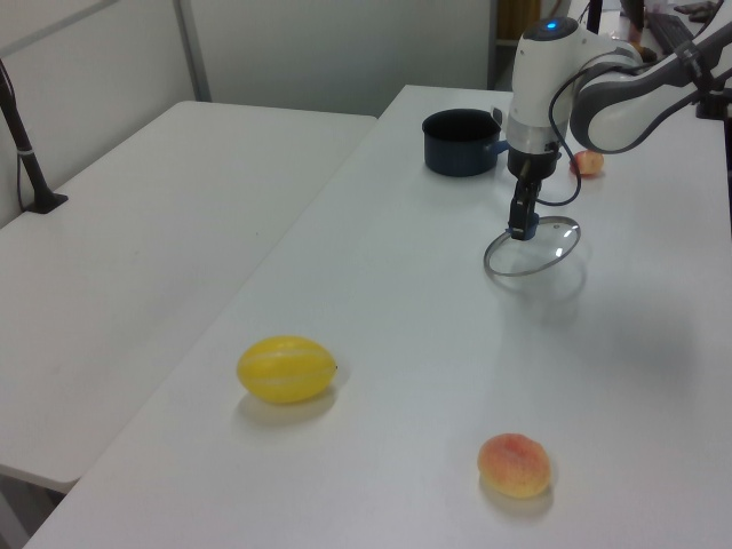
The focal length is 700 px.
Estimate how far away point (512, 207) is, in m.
1.083
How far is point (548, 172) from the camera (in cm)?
106.8
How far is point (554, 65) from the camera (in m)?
0.930
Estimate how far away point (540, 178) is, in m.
1.072
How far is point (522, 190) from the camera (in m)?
1.089
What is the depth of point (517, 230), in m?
1.143
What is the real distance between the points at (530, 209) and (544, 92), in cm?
21.7
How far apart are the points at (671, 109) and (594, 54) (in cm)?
13.5
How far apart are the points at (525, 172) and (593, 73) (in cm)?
19.1
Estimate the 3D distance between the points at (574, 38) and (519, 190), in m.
0.250
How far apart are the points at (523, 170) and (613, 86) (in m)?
0.217
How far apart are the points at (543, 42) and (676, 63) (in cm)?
16.9
